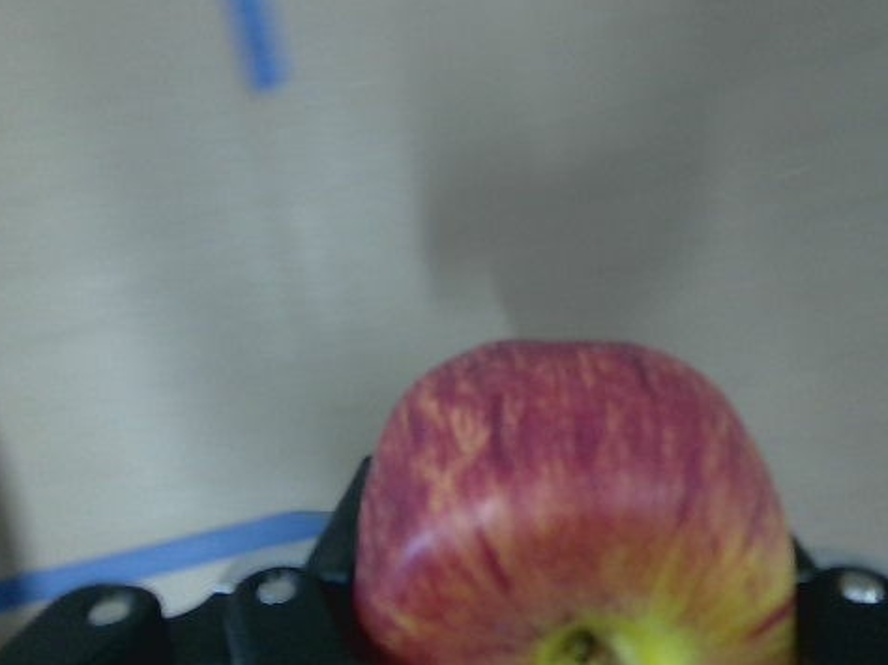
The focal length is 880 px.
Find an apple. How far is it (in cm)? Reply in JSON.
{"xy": [570, 508], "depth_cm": 10.3}
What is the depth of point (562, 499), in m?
0.103
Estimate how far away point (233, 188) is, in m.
0.235
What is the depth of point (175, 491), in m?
0.252
